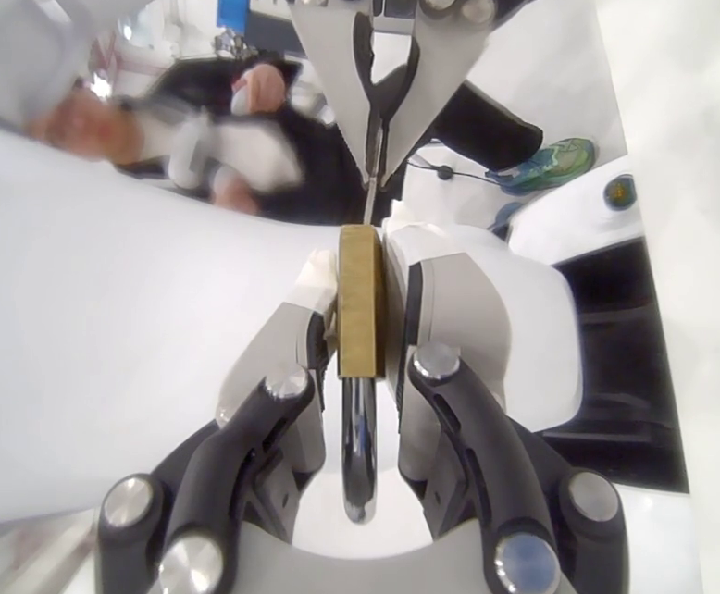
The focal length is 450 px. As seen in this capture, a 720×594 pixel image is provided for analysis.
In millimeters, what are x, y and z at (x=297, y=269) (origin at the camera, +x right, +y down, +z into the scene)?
(-48, -20, 343)

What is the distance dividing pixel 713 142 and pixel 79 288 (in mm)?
372

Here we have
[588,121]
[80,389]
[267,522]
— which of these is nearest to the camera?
[267,522]

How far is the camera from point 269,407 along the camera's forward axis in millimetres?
84

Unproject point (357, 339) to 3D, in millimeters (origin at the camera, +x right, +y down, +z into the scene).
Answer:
(-1, 10, 107)

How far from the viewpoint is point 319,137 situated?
0.996 meters

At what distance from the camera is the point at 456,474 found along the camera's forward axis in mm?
78

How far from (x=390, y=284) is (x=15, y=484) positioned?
25.9cm

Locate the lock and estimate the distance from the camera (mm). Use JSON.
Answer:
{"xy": [357, 313], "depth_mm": 108}

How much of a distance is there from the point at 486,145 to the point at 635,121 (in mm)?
821

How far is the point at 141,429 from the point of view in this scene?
276 mm

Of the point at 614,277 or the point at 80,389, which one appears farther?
the point at 614,277

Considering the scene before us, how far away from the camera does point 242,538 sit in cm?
6.6

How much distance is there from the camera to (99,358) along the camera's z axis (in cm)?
26.6

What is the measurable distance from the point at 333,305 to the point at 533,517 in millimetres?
64

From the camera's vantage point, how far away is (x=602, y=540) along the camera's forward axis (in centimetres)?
6.6

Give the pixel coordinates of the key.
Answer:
(368, 199)

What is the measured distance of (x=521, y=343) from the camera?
1.173ft

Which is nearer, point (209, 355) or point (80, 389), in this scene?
point (80, 389)

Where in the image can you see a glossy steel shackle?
(357,446)
